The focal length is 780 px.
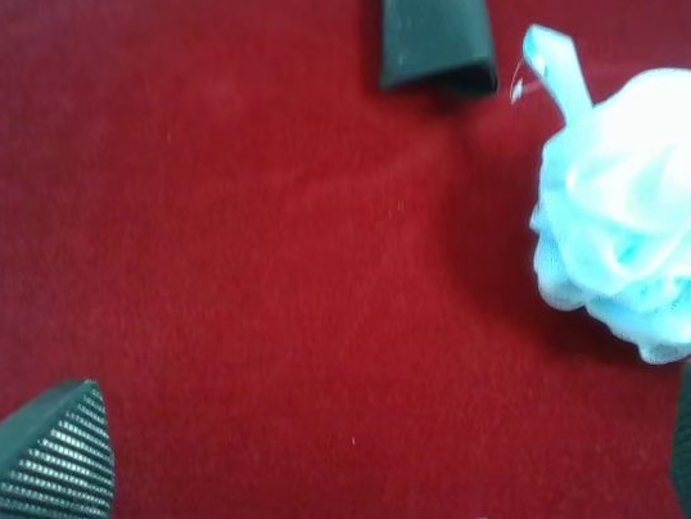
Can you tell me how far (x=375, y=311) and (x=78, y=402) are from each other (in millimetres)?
293

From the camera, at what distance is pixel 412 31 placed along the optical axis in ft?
1.506

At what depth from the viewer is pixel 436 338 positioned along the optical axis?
390 mm

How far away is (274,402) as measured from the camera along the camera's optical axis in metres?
0.373

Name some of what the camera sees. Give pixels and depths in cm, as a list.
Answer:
- loofah [655, 222]: 31.5 cm

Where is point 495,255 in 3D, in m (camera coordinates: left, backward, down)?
(-0.080, -0.415, -0.002)

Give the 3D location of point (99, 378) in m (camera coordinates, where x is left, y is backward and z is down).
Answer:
(0.117, -0.380, 0.056)

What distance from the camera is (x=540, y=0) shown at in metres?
0.520

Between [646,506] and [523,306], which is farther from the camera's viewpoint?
[523,306]

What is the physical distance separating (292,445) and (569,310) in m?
0.155

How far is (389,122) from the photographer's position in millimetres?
464

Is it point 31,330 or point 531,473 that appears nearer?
point 531,473

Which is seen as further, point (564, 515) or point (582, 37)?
point (582, 37)

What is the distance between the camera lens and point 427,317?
39.6 cm

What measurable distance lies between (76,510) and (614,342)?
32.8 cm

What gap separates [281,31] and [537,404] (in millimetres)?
285

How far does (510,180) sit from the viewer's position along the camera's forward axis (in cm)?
44.1

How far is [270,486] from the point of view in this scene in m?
0.352
